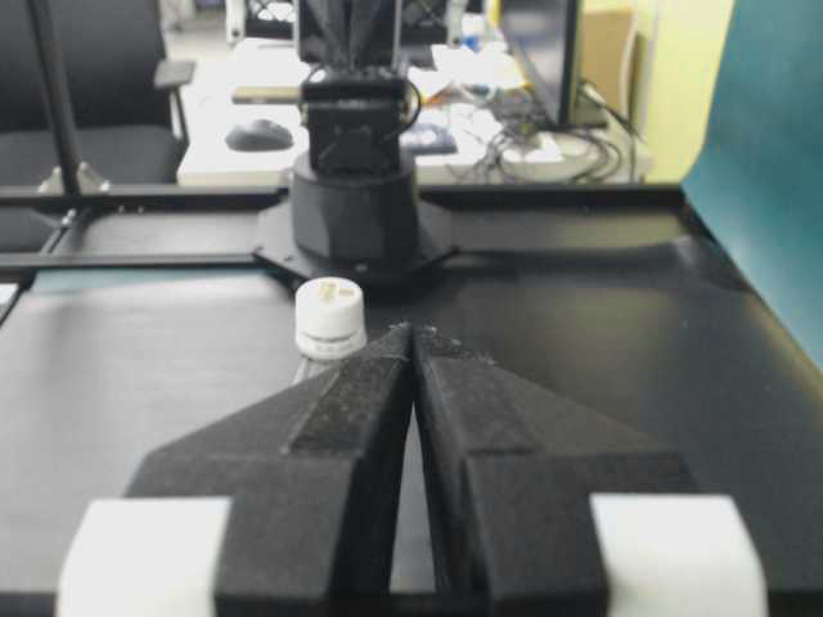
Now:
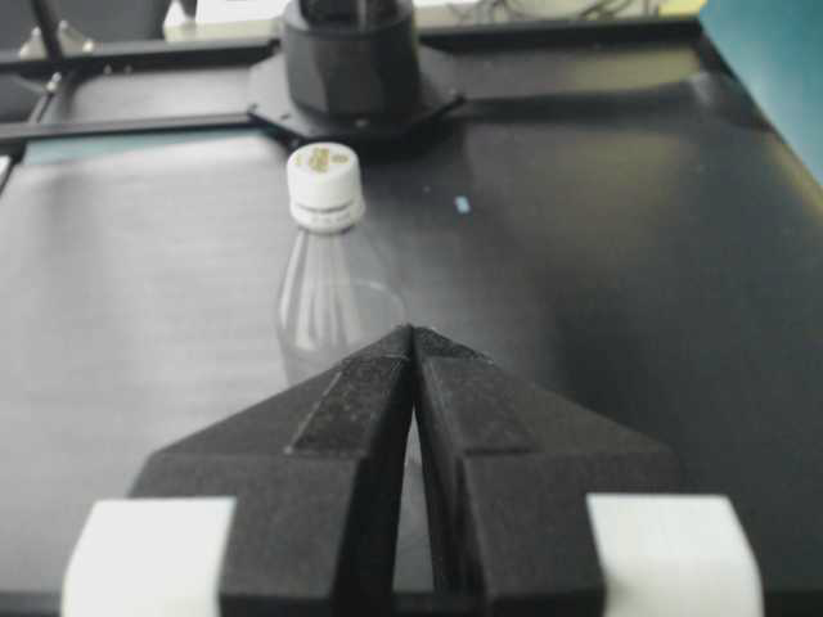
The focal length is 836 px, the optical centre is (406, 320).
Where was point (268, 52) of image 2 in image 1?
[276, 199]
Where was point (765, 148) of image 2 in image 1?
[745, 307]
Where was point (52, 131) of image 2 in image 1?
[62, 262]
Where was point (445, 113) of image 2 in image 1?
[441, 262]
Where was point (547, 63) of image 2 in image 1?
[538, 221]
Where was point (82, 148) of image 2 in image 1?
[91, 279]
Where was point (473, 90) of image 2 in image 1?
[468, 243]
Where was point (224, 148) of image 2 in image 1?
[228, 285]
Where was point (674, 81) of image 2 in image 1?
[659, 242]
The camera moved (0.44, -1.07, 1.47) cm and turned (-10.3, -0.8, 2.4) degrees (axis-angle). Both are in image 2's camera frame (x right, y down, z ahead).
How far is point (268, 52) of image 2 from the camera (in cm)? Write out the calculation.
Match in image 1: (276, 199)
Lens distortion: small
Without the rotation = (276, 199) rotated by (10.3, 0.8, -2.4) degrees = (274, 46)
Parallax in x = 274 - 268 = 6 px, too small to triangulate
Depth ≈ 93.5 cm
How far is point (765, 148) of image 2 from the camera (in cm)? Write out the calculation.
Match in image 1: (745, 307)
Lens distortion: small
Without the rotation = (745, 307) rotated by (10.3, 0.8, -2.4) degrees = (762, 139)
Parallax in y = 139 - 148 = -9 px, too small to triangulate
Depth ≈ 72.2 cm
